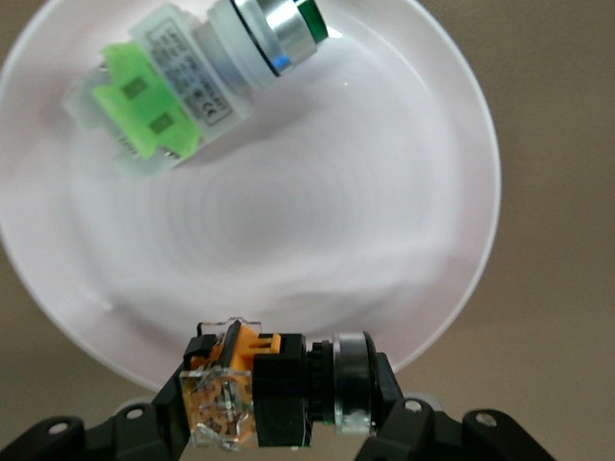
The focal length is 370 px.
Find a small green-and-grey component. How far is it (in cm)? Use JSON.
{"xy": [139, 101], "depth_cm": 10.8}
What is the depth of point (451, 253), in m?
0.156
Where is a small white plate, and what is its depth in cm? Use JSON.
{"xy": [340, 213], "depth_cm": 15.6}
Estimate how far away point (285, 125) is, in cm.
14.0
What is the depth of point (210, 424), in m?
0.126
